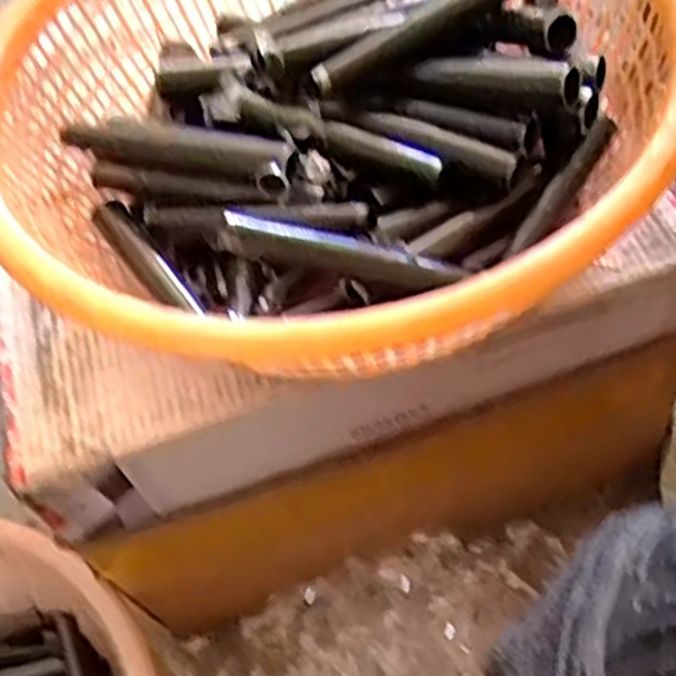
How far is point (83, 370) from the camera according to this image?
549mm

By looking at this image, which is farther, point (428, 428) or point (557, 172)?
point (428, 428)

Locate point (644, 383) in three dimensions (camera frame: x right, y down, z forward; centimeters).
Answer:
(25.7, 3.8, 70.0)

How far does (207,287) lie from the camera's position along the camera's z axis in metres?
0.538

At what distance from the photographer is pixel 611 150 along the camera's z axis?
531mm

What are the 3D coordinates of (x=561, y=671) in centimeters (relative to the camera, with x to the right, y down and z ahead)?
(6.4, 9.6, 23.7)

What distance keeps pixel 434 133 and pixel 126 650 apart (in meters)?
0.418

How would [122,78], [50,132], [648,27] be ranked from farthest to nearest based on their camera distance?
1. [122,78]
2. [50,132]
3. [648,27]

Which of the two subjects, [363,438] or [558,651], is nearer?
[558,651]

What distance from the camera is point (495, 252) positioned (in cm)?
52.5

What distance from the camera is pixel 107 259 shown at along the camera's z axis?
0.545m

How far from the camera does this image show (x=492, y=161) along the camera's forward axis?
502mm

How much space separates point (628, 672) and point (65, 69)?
510mm

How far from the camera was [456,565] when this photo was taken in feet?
2.131

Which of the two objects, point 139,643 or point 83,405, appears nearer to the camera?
point 83,405

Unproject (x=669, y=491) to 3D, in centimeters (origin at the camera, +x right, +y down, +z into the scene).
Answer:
(27.0, 12.5, 67.5)

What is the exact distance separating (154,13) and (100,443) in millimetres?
305

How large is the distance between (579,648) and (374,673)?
0.414m

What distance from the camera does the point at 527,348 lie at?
55.5 cm

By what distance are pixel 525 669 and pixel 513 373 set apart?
326 millimetres

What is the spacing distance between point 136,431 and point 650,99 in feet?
1.167

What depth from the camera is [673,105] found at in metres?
0.419

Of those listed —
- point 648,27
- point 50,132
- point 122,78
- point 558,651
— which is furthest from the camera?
point 122,78
